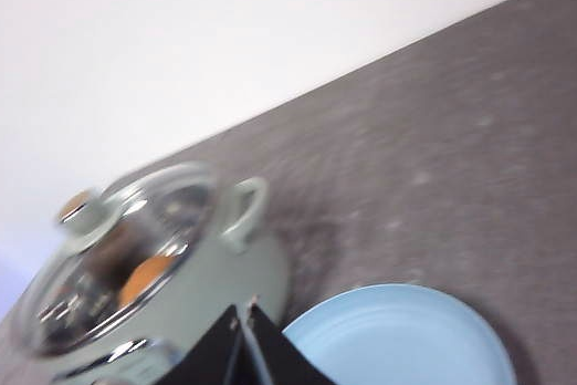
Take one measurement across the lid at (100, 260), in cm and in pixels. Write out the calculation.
True size ≈ 22.0 cm
Edge pixels: (30, 349), (177, 164)
Size in pixels = √((177 - 30)² + (349 - 164)²) = 236 px
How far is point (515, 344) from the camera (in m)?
0.33
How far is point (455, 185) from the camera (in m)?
0.47
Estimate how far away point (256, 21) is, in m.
0.79
